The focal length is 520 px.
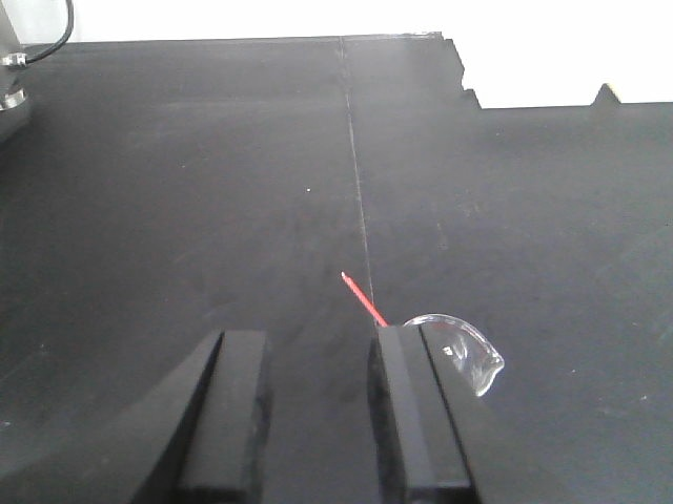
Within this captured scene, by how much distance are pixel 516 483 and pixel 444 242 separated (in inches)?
15.25

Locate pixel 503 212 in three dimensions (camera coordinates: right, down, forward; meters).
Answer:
(0.164, -0.015, 0.472)

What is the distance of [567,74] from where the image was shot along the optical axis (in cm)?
54.5

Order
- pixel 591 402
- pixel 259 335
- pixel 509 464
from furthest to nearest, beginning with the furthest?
pixel 591 402 > pixel 259 335 > pixel 509 464

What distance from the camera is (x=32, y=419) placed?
34.1 cm

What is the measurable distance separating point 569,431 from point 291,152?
355 mm

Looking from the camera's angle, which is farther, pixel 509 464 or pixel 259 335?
pixel 259 335

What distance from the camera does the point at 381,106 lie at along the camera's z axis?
1.990ft

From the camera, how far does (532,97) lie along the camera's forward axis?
0.58 meters

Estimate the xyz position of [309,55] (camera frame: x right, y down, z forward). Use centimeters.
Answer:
(-1.8, -23.7, 70.4)

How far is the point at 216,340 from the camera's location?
10.7cm

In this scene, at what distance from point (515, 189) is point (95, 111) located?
47.6cm

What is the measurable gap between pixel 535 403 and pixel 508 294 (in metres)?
0.09

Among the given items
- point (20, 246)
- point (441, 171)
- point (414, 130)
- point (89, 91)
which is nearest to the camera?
point (20, 246)

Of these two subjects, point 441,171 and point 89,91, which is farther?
point 89,91

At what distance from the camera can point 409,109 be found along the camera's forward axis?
60.0cm

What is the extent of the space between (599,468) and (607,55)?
0.42m

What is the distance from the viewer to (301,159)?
21.20 inches

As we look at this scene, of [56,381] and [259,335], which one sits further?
[56,381]

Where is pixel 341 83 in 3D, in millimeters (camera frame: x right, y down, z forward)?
(23, -183, 648)

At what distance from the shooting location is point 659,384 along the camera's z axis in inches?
13.77

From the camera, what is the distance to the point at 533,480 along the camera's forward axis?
2.75 inches

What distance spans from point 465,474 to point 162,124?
1.899 feet
